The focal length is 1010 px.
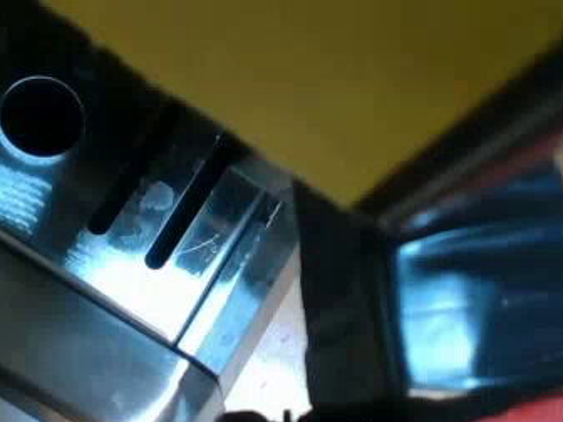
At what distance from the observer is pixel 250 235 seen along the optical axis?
0.810 ft

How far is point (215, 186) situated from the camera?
0.807ft

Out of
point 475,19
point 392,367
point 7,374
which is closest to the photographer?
point 475,19

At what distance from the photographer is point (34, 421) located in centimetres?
22.8

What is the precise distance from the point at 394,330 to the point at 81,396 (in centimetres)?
15.0

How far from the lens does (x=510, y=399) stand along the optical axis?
0.097 metres

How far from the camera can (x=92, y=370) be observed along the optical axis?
0.232 meters

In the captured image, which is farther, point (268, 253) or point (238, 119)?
point (268, 253)

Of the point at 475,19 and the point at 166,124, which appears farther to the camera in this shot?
the point at 166,124

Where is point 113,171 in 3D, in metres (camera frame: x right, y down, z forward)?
(-0.040, -0.009, 0.239)

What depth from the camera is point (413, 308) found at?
0.097 m

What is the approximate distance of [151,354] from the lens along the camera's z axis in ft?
0.771

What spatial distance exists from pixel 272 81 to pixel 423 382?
1.66 inches

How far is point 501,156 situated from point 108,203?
0.181m

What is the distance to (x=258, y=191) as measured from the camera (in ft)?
0.819

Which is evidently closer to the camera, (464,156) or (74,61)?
(464,156)

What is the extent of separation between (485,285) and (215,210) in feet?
0.493

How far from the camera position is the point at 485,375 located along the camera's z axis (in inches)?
3.79

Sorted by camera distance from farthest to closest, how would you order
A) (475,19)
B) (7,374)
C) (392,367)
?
(7,374)
(392,367)
(475,19)

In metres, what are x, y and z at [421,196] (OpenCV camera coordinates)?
(0.010, -0.001, 0.071)

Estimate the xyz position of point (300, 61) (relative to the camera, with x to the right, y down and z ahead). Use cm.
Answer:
(0.1, -0.9, 6.0)
